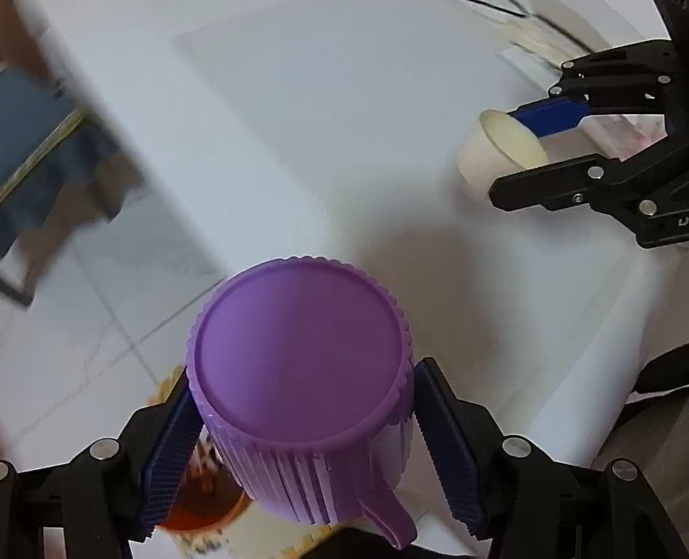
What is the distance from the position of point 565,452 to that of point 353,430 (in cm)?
24.2

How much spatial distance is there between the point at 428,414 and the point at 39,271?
115.4 cm

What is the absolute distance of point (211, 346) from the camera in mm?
87

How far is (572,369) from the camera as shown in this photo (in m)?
0.26

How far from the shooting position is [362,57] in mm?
329

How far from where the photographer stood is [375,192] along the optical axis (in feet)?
0.90

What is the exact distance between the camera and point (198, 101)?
0.912 feet

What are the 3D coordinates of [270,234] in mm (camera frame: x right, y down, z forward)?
(-47, -29, 248)

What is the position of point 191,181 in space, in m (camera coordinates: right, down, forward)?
(-0.104, -0.067, 0.252)

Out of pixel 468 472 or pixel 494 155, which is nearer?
pixel 468 472

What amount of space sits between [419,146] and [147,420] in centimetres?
27.7

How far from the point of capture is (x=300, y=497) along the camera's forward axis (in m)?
0.08

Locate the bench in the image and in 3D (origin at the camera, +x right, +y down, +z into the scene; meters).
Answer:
(311,91), at (-0.025, -0.154, 0.299)

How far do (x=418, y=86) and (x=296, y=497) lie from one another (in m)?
0.34

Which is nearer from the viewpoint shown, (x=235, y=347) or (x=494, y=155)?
(x=235, y=347)

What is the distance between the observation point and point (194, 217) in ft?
0.80

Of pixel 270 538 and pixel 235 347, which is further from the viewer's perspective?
pixel 270 538

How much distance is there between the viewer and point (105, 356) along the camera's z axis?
32.66 inches

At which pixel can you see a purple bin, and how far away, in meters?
(304, 388), 0.081 meters
